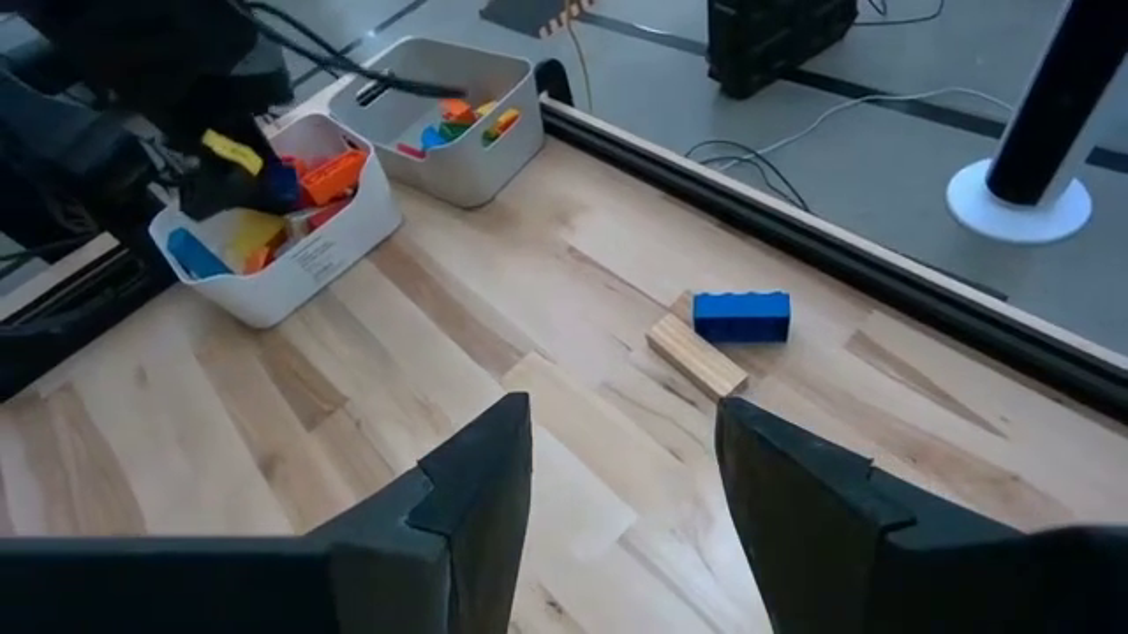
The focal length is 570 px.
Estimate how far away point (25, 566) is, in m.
0.034
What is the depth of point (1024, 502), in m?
0.311
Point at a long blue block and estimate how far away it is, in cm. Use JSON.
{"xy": [737, 317], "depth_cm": 38.8}
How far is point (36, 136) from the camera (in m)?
0.468
